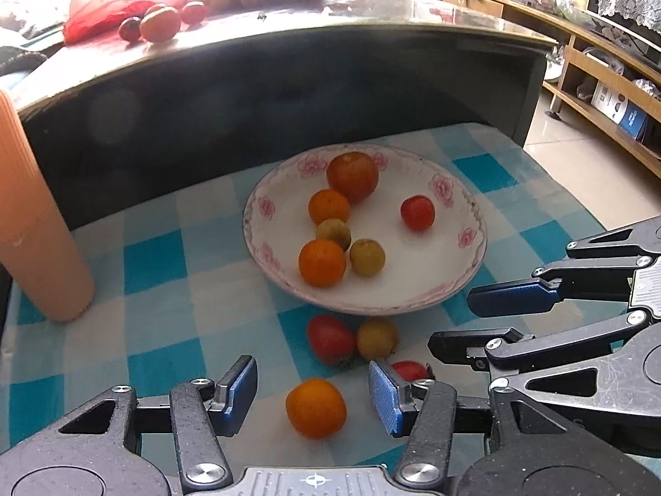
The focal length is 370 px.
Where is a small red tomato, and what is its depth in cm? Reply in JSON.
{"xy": [417, 212], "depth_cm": 27.1}
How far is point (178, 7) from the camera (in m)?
0.48
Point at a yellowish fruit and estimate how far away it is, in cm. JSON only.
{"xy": [377, 338], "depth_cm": 21.1}
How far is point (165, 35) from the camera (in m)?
0.24
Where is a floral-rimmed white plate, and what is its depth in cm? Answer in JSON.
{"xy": [471, 244], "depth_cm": 24.9}
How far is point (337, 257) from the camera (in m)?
0.24
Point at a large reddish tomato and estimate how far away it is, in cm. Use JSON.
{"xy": [353, 175], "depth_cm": 27.7}
